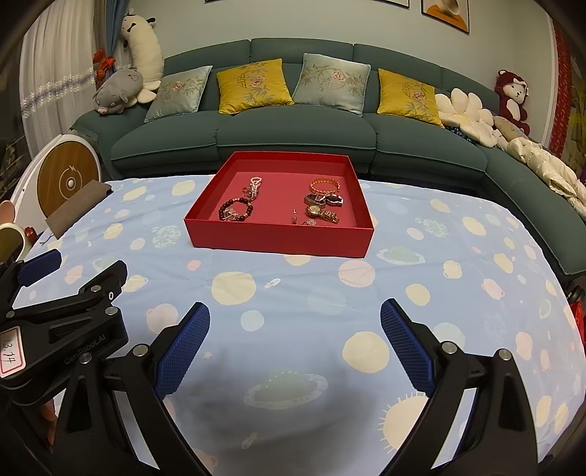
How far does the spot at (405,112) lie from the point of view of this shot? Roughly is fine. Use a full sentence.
From the lens, the spot at (405,112) is about 103 centimeters away.
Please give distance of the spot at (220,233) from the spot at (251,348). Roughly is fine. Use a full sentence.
The spot at (251,348) lies at a distance from the spot at (220,233) of about 15 centimeters.
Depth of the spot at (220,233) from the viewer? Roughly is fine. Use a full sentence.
The z-distance from the camera to the spot at (220,233) is 28 centimeters.
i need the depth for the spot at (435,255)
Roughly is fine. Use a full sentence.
The depth of the spot at (435,255) is 29 centimeters.
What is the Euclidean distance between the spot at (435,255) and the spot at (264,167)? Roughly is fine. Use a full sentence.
From the spot at (435,255) to the spot at (264,167) it is 37 centimeters.
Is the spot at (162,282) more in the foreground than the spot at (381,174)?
yes
